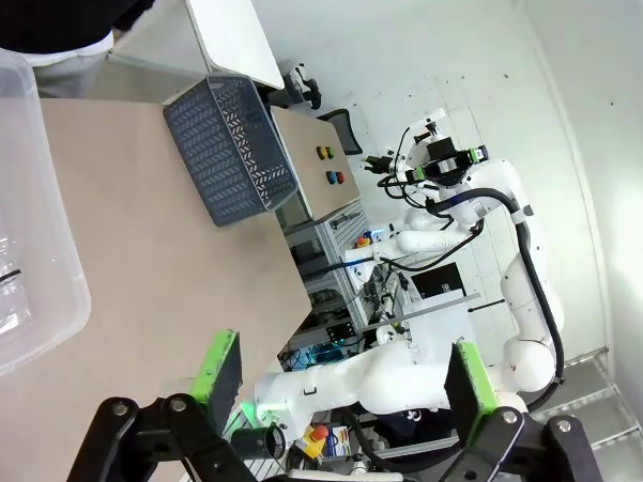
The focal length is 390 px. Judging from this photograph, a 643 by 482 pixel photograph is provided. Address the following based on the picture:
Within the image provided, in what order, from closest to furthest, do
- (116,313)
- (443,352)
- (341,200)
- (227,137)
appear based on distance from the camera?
(116,313) → (227,137) → (443,352) → (341,200)

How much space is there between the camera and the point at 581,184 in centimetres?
256.6

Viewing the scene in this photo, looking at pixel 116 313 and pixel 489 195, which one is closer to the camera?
pixel 116 313

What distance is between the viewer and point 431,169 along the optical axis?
685mm

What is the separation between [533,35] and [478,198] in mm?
2602

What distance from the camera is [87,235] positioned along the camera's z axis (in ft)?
1.581

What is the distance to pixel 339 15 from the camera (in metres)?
2.650

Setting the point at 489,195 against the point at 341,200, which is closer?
the point at 489,195

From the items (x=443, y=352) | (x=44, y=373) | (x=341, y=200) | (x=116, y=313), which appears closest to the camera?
(x=44, y=373)

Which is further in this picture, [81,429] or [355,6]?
[355,6]

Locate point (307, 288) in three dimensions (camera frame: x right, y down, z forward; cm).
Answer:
(-7.5, 25.1, 206.6)

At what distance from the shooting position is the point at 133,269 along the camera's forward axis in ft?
1.797

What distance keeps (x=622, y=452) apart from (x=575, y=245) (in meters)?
1.708

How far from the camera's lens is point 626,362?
94.48 inches

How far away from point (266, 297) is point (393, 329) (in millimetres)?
1332

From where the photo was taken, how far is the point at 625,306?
2331 mm

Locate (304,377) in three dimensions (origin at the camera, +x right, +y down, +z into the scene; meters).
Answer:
(-0.042, 0.336, 0.913)

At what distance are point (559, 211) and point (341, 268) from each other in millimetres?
1949

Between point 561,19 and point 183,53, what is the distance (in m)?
2.307

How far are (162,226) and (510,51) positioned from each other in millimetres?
2905

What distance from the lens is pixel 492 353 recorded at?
3.015 m

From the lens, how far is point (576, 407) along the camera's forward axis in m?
2.517

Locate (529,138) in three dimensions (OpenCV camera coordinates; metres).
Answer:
(1.591, -0.797, 2.623)
